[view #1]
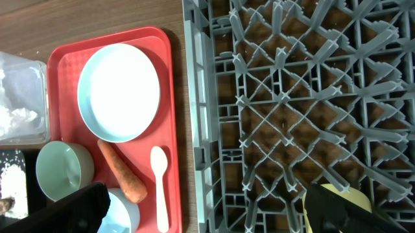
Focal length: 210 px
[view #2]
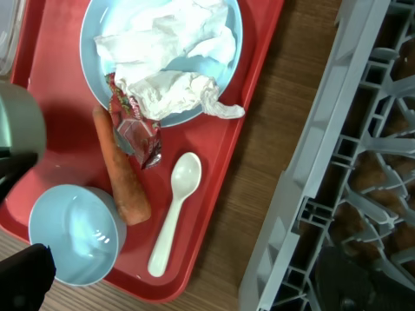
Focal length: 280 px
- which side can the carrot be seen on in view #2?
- left
